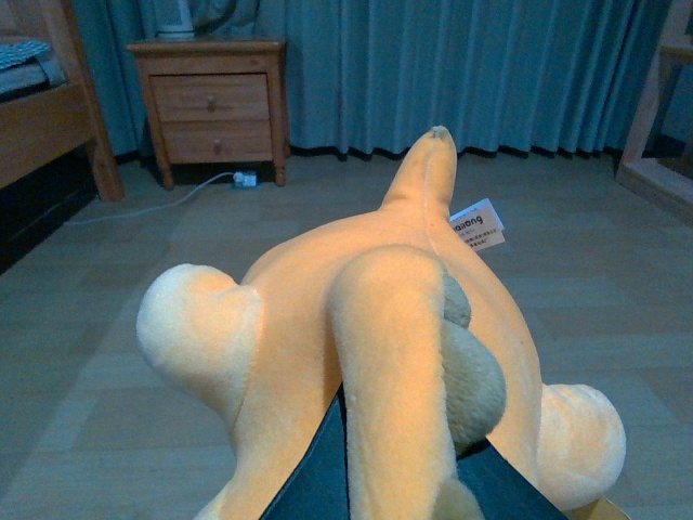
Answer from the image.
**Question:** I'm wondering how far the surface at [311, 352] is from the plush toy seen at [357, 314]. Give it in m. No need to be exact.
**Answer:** 0.05 m

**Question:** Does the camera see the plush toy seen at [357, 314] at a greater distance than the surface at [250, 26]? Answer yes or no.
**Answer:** No

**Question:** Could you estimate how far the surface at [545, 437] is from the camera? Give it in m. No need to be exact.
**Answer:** 0.15 m

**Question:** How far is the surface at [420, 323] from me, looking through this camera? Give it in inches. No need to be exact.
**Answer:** 3 in

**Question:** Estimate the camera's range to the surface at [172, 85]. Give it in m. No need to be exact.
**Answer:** 1.42 m

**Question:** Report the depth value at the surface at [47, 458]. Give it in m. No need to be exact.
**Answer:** 0.68 m

